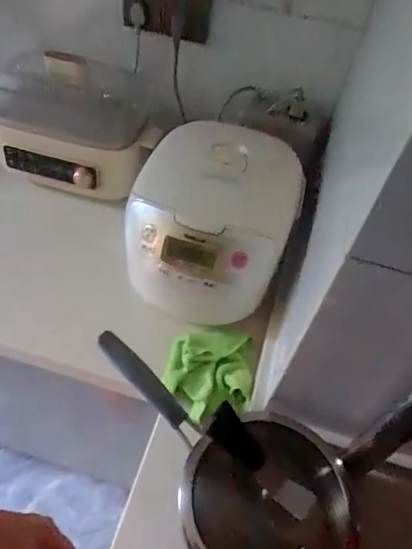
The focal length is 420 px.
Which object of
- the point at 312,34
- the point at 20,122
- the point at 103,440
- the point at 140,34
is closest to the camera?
the point at 140,34

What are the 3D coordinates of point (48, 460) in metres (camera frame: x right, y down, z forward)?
(-0.467, 0.549, 1.244)

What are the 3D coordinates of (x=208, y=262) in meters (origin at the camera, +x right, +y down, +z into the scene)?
(0.004, -0.018, 0.597)

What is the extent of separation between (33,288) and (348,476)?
78.7cm

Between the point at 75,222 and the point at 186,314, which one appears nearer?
the point at 186,314

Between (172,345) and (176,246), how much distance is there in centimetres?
16.0

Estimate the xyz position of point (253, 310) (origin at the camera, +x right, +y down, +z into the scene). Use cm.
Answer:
(7.7, 5.9, 68.9)

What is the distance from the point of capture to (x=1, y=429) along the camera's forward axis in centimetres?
118.8

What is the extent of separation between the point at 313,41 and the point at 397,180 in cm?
74.6

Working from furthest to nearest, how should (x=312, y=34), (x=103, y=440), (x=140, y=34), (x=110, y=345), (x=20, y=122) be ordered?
(x=103, y=440) → (x=312, y=34) → (x=20, y=122) → (x=140, y=34) → (x=110, y=345)

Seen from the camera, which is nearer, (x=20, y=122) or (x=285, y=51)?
(x=20, y=122)

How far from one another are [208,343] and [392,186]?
0.419 m

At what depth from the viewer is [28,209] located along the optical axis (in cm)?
96.0

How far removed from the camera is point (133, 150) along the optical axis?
803mm

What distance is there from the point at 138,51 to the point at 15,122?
268mm

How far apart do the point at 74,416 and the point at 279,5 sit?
1.137 meters

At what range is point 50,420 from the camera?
122.1cm

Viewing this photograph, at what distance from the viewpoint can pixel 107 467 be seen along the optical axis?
4.195ft

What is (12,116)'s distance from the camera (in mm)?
783

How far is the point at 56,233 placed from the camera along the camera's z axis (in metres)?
0.947

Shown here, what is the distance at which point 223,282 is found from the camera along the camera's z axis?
0.614m

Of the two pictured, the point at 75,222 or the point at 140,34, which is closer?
the point at 140,34

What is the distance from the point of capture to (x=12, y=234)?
37.84 inches
